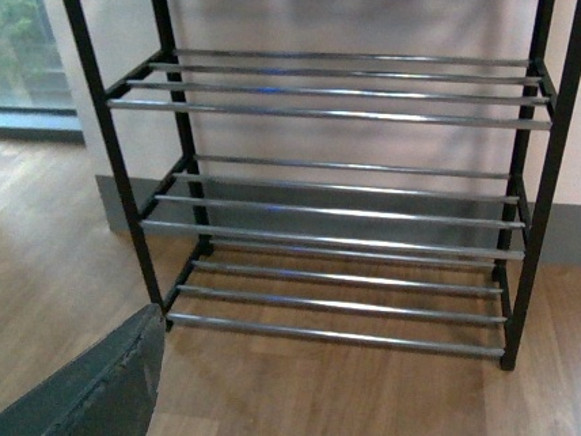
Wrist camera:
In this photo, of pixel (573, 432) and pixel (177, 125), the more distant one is pixel (177, 125).
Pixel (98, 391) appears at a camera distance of eight centimetres.
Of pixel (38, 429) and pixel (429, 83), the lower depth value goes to pixel (38, 429).
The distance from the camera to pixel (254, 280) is eighty-eight centimetres.
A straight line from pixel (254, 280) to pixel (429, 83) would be forty-one centimetres long.
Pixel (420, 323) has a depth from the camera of seventy-eight centimetres.
